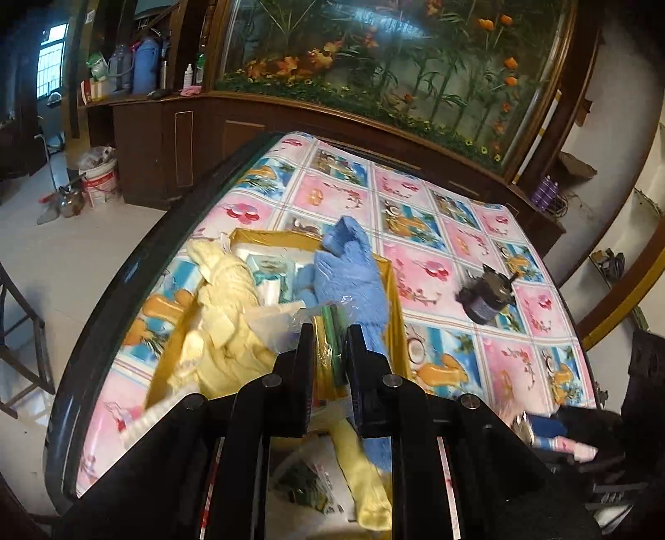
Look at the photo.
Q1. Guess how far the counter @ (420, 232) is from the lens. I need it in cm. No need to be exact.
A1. 43

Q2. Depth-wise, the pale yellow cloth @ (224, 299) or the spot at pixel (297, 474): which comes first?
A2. spot at pixel (297, 474)

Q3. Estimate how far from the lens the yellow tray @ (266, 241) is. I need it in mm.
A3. 281

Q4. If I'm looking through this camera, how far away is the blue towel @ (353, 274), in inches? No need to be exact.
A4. 8

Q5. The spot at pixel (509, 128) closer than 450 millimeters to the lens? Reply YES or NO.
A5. NO.

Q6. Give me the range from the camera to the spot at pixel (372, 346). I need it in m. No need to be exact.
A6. 0.19

